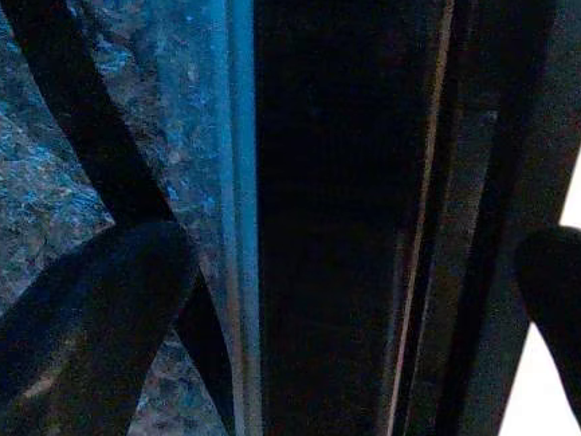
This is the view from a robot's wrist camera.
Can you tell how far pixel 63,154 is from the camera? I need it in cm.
10.0cm
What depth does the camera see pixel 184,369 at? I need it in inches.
5.1in
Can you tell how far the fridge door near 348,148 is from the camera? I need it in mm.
94mm
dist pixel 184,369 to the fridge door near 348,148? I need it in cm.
6.9cm
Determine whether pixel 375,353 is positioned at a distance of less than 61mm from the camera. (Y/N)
N
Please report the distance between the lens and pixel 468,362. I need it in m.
0.136m
